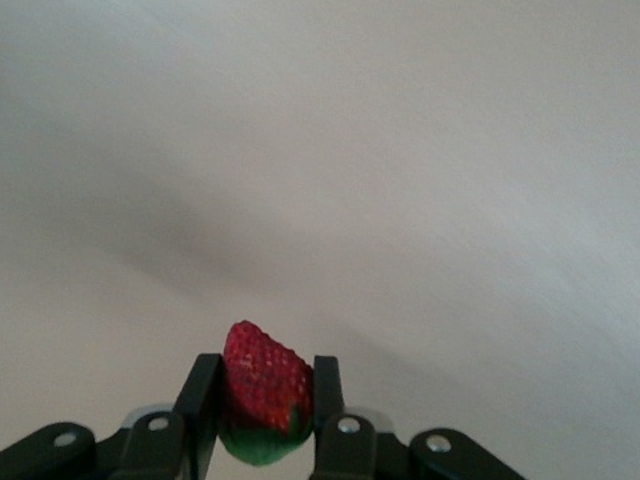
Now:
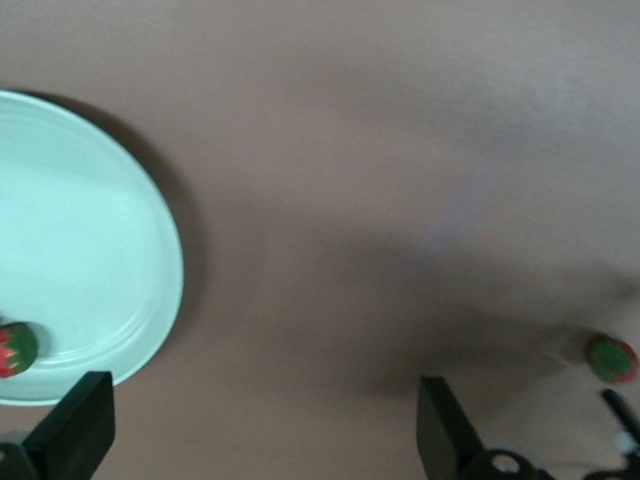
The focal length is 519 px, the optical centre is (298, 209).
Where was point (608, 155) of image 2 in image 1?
[457, 116]
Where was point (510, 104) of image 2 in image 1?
out of view
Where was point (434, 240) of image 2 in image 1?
[183, 167]
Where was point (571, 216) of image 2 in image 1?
[390, 196]
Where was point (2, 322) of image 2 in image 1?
out of view
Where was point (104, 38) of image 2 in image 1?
out of view
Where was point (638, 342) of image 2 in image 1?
hidden
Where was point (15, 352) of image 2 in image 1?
out of view
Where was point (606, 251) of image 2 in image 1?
[435, 271]
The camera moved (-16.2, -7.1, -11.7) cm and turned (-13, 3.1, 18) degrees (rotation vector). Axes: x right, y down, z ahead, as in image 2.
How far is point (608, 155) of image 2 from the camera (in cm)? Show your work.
In image 1: (457, 116)
Lens distortion: small
Without the rotation = (457, 116) rotated by (13, -3.1, -18) degrees = (381, -54)
Parallax in x = 381 - 608 = -227 px
Pixels from centre = 381 - 298 = 83 px
Depth = (focal length * move right - pixels from centre * move ahead) / parallax = (519 * (-16.2) - 83 * (-11.7)) / (-227) = (-8407.8 - (-971.1)) / (-227) = -7436.7 / (-227) = 32.8 cm
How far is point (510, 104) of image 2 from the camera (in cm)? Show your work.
In image 1: out of view, so can't triangulate
Depth by eye ≈ 30.7 cm
